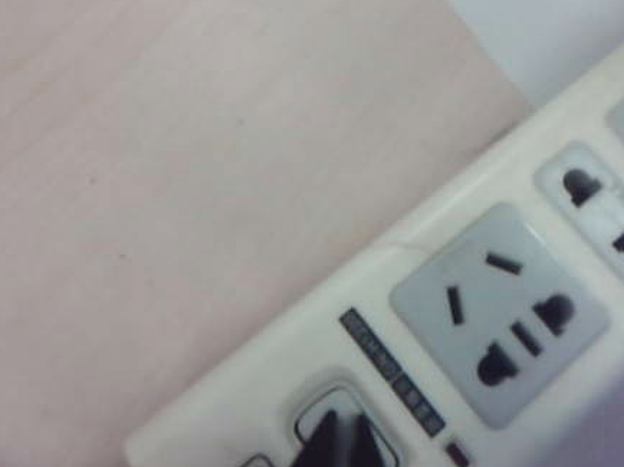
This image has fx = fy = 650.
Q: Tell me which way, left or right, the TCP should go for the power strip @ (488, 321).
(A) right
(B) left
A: A
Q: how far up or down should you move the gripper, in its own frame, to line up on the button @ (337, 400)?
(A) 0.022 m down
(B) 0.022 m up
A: A
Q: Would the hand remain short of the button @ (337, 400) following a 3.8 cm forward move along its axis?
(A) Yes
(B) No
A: B
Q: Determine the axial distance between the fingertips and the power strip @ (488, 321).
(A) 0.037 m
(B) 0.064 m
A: A
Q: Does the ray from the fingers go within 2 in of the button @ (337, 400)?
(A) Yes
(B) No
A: A
